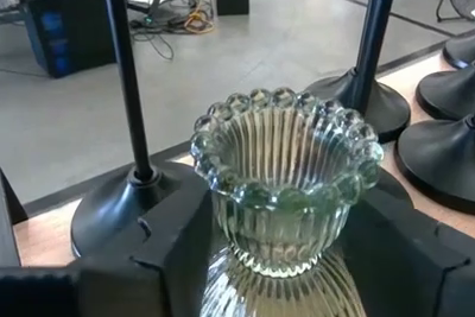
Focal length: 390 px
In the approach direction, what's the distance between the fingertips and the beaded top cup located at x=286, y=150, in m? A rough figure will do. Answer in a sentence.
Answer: Moving straight along its axis, the tool tip reaches the level of the beaded top cup located at x=286, y=150 after 0.01m.
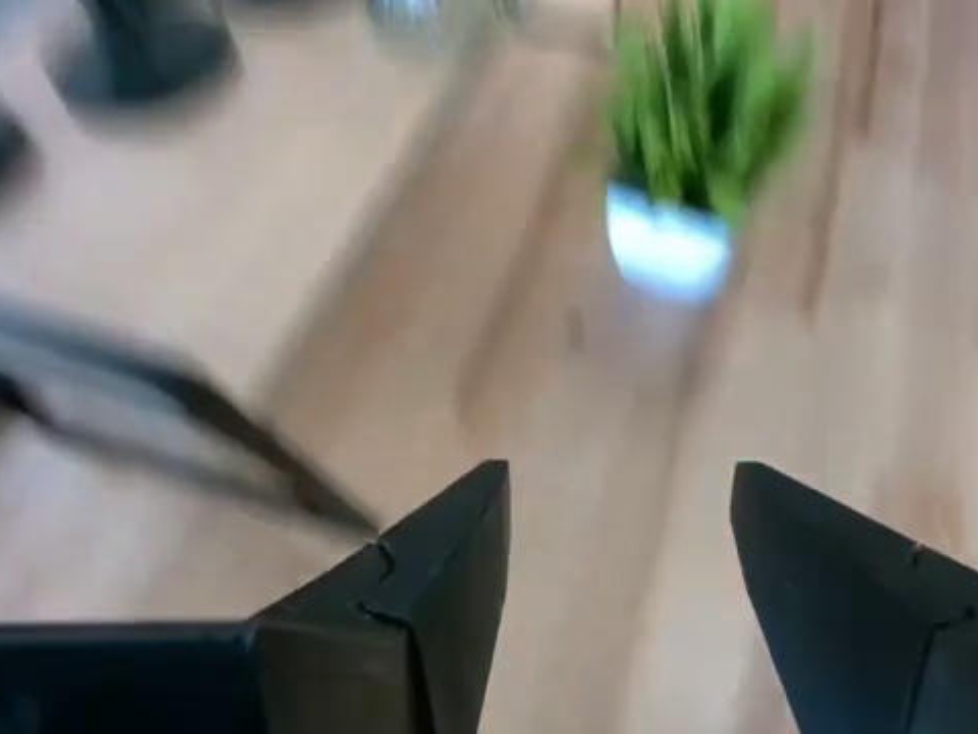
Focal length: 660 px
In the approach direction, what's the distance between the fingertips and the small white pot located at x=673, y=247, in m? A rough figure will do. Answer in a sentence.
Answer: Moving straight along its axis, the tool tip reaches the level of the small white pot located at x=673, y=247 after 0.24m.
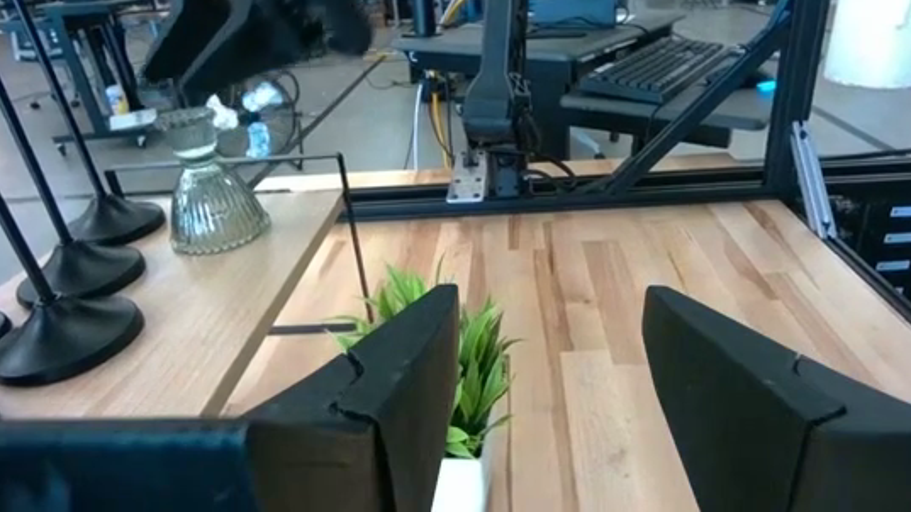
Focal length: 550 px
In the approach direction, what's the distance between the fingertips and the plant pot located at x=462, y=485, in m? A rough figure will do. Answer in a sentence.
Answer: Moving straight along its axis, the tool tip reaches the level of the plant pot located at x=462, y=485 after 0.15m.
